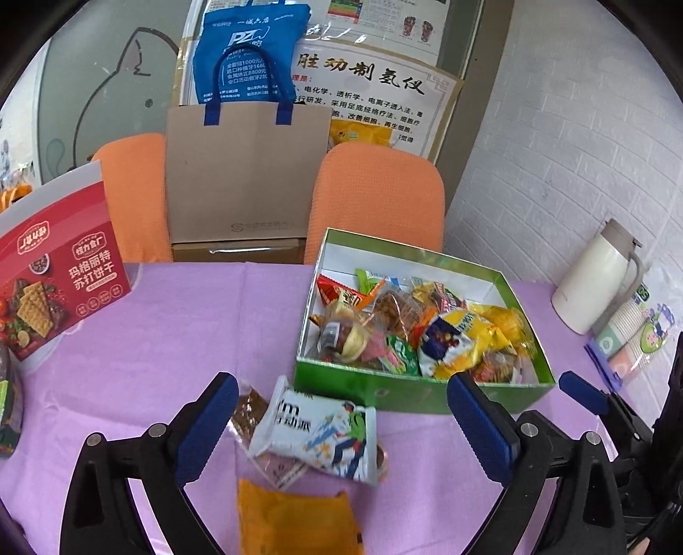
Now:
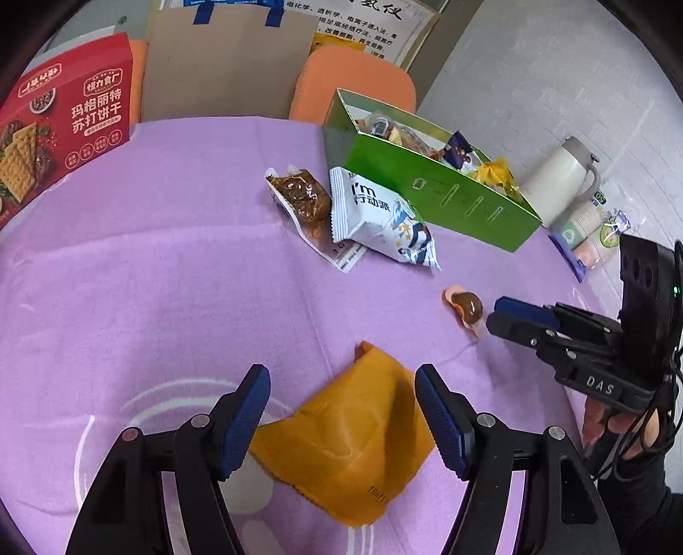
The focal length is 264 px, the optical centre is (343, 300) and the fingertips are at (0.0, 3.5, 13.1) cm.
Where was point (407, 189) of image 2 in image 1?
[368, 395]
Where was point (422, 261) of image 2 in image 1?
[352, 477]
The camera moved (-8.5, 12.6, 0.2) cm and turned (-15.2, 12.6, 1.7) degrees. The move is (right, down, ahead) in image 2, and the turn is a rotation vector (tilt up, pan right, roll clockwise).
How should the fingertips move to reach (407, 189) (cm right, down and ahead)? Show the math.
Same point in image 1: (368, 395)
Lens distortion: too large to triangulate
Depth by eye ≈ 22.6 cm
Right of the camera ≈ 6.0 cm
Down from the camera ≈ -10.3 cm
From the fingertips = (right, down, depth) - fingertips = (6.0, -10.3, 22.6) - (0.0, 3.5, 13.1) = (6.0, -13.8, 9.5) cm
Between the fingers? no
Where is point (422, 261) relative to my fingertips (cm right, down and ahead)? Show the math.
Same point in image 1: (352, 477)
Lens distortion: too large to triangulate
Depth by eye ≈ 20.1 cm
Right of the camera ≈ 6.3 cm
Down from the camera ≈ -3.1 cm
From the fingertips = (right, down, depth) - fingertips = (6.3, -3.1, 20.1) - (0.0, 3.5, 13.1) = (6.3, -6.6, 7.0) cm
Between the fingers? no
